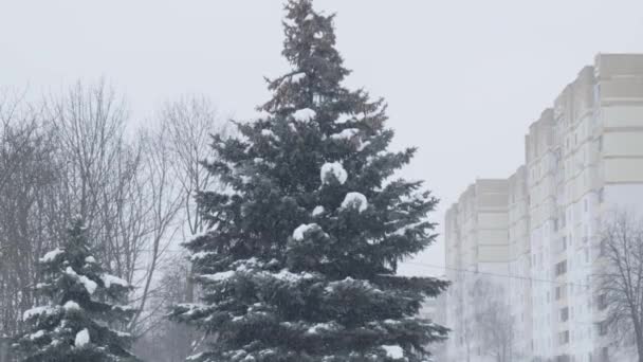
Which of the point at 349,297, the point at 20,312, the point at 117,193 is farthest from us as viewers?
the point at 117,193

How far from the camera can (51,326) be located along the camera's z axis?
2108 centimetres

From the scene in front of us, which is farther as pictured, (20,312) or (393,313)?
(20,312)

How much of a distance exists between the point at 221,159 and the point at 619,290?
46.6m

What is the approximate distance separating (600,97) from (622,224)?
1342cm

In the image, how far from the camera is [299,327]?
56.1ft

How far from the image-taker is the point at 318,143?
18250 mm

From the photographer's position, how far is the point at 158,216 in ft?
129

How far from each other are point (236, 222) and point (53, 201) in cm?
1686

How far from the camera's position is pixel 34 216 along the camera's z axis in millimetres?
33594

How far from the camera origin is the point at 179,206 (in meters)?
39.3

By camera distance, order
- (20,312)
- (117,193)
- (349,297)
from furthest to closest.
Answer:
1. (117,193)
2. (20,312)
3. (349,297)

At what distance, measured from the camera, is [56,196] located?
35.6 m

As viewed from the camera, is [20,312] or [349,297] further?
[20,312]

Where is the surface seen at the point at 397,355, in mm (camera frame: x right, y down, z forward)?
(1106, 2545, 17125)

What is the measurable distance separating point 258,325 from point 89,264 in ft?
16.2

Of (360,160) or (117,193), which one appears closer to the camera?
(360,160)

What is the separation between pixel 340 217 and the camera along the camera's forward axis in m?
17.4

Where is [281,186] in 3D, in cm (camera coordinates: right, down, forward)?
(-62, 9, 1842)

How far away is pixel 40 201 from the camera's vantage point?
33.0 meters

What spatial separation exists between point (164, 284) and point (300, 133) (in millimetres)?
28075

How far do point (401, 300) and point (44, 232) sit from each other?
19265 mm

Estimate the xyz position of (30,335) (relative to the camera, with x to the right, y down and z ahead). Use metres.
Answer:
(-5.21, 2.75, 20.92)
